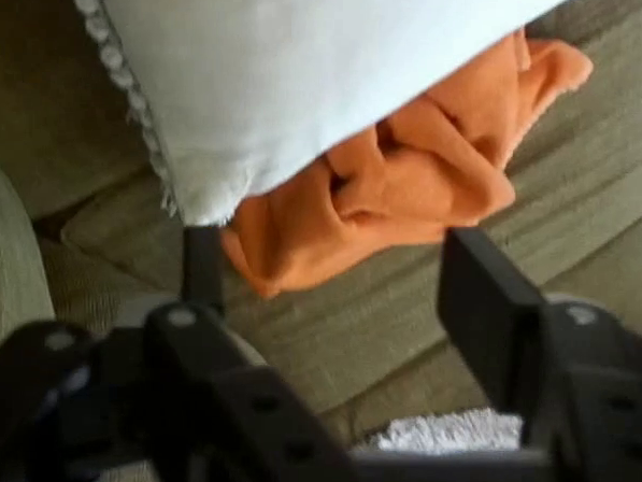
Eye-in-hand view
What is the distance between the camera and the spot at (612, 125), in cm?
Roughly 89.5 cm from the viewpoint.
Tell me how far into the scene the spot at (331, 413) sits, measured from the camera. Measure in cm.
Roughly 108.2 cm from the viewpoint.
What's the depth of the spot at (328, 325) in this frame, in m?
The spot at (328, 325) sits about 0.926 m away.
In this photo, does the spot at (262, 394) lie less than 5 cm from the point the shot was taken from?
no
